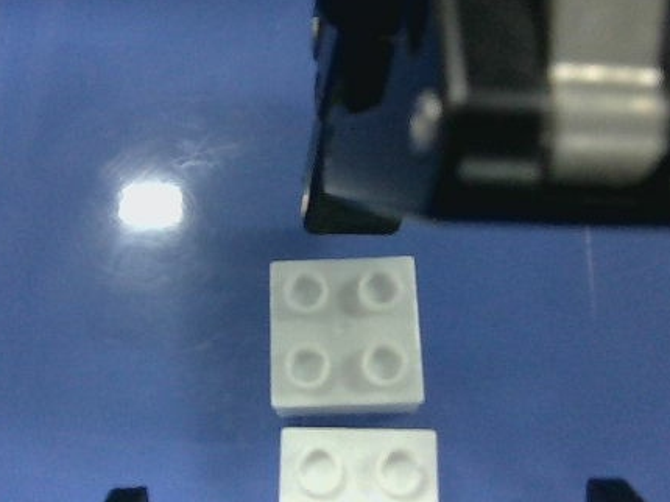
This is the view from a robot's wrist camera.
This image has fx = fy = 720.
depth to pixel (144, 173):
7.4in
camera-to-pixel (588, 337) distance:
6.8in
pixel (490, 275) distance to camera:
7.0in
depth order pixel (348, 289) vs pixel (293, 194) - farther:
pixel (293, 194)
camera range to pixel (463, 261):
7.1in
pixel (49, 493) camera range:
6.5in
